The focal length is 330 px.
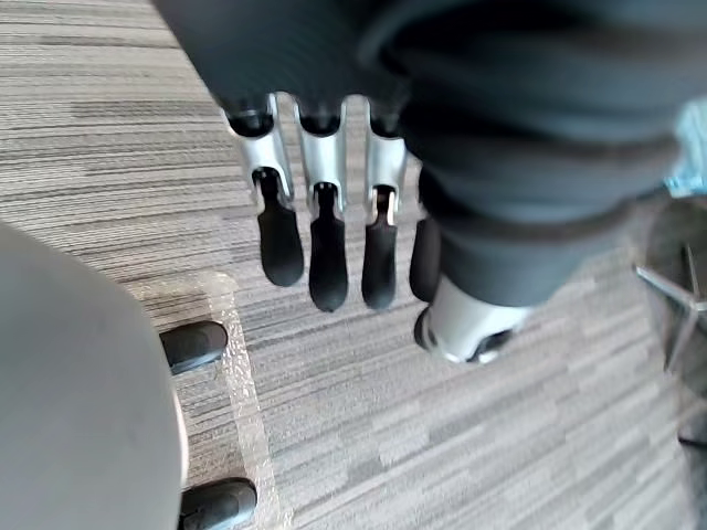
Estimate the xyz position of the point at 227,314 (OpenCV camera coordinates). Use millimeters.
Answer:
(-228, 65, 553)

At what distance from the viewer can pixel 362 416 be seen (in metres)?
0.62

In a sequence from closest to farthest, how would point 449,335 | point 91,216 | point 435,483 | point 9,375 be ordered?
point 449,335, point 9,375, point 91,216, point 435,483

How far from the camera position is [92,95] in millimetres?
516

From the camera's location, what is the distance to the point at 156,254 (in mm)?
519

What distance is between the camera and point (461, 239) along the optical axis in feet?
0.21

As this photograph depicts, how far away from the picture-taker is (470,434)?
0.71m

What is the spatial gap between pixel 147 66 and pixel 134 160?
0.17 m

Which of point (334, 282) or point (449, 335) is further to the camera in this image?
point (334, 282)

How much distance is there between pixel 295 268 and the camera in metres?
0.12

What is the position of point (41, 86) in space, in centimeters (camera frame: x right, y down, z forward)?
(-48.2, -28.0, 48.9)

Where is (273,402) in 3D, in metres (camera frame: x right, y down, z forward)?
(-0.154, 0.216, 0.565)

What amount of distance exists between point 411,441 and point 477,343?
646 millimetres

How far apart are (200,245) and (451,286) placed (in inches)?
21.81

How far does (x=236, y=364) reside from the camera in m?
0.55

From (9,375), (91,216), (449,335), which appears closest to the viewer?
(449,335)

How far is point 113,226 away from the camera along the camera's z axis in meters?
0.50

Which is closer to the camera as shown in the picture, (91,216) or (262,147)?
(262,147)

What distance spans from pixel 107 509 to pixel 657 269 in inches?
62.03

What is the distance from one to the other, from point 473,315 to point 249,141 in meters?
0.09

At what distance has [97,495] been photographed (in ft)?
0.46

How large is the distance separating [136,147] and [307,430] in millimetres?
542

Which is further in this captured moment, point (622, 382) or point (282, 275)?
point (622, 382)
